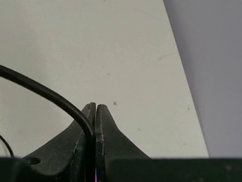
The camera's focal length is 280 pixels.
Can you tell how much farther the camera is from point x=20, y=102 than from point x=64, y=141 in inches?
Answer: 12.6 inches farther.
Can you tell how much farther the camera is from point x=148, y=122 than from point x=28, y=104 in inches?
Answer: 5.6 inches farther.
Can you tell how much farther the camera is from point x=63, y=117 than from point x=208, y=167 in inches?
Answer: 16.3 inches farther.
